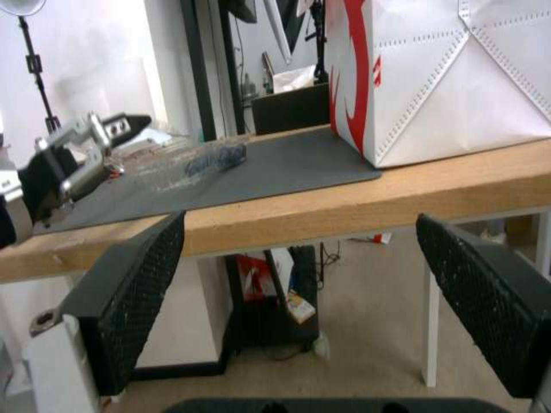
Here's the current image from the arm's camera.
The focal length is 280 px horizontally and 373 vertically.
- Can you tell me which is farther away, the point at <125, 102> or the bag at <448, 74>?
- the point at <125, 102>
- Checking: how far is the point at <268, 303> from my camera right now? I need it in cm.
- 140.2 cm
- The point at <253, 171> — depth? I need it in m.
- 0.427 m
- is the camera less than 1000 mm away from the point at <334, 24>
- yes
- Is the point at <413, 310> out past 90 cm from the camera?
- yes
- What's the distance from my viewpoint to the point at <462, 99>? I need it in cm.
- 29.1 cm
